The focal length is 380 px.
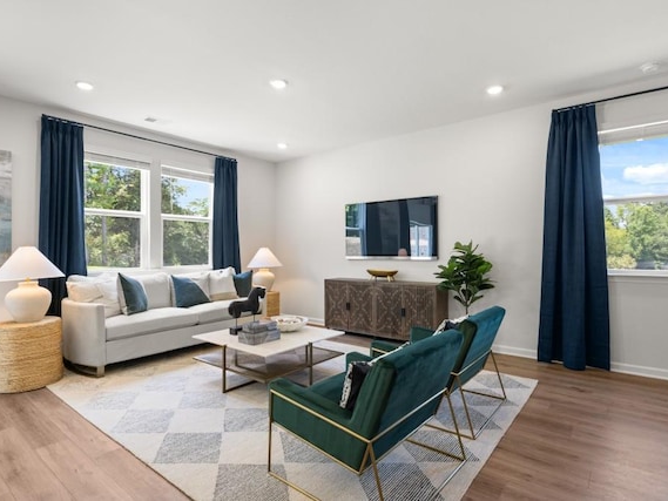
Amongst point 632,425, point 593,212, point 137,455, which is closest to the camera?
point 137,455

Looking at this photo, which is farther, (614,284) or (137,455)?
(614,284)

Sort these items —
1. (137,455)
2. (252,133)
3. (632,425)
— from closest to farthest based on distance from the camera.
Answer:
(137,455) < (632,425) < (252,133)

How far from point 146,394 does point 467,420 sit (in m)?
2.52

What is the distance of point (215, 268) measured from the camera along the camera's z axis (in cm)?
579

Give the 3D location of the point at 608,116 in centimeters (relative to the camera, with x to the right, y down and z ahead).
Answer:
(272, -133, 389)

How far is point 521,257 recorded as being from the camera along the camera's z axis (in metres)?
4.36

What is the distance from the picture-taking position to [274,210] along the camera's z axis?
22.5 feet

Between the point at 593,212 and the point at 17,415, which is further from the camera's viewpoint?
the point at 593,212

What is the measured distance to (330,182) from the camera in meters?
6.08

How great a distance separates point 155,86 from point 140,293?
2165mm

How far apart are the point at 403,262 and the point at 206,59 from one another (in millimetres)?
3431

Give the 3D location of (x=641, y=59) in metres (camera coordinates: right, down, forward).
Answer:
(2.53, -1.58, 3.23)

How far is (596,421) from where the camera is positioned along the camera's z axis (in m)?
2.74

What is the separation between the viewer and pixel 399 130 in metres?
5.12

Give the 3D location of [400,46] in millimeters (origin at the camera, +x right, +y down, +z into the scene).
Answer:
(512, -1574, 2968)

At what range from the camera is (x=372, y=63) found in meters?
3.25

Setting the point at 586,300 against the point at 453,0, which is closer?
the point at 453,0

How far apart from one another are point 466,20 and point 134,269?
4589 mm

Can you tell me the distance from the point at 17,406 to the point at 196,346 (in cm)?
191

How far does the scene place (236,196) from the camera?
6.05 metres

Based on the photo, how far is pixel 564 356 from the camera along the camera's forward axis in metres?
3.93

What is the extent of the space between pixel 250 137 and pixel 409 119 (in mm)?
2176
